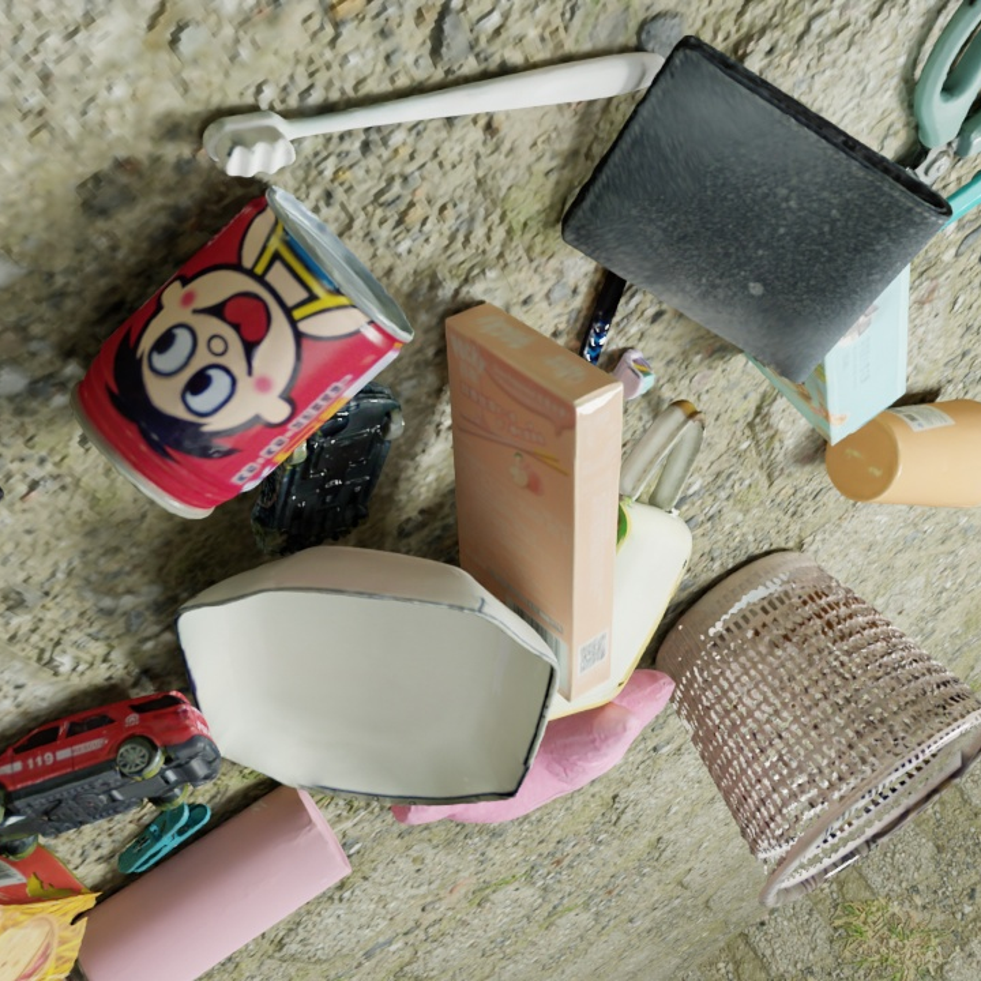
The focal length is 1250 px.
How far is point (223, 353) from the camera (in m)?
0.371
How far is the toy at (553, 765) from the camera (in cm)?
80.1
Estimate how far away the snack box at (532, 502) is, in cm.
52.7
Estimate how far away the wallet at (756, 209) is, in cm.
47.8
